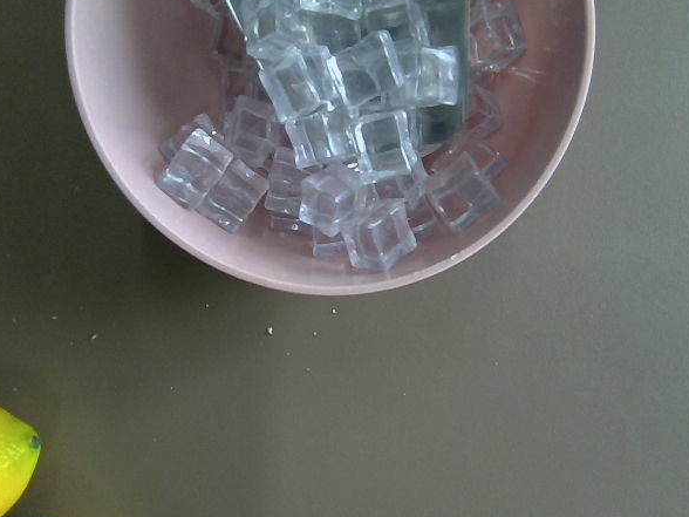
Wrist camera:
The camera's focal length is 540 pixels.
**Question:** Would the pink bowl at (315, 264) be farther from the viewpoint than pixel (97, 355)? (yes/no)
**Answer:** No.

